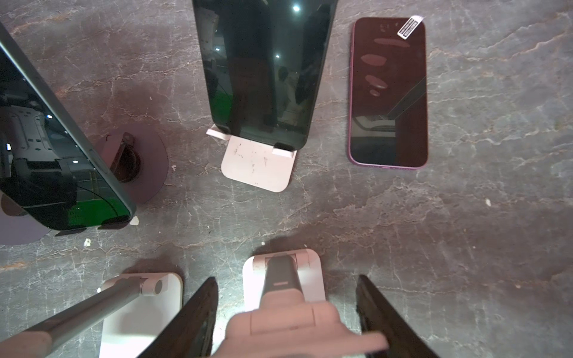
Input: Figure out the length of the phone at pixel (389, 100). Measure in centimeters.
Output: 14.9 centimetres
Input: Looking at the picture, what's the actual width of the phone at pixel (389, 100)? Measure in centimeters.
Output: 7.3 centimetres
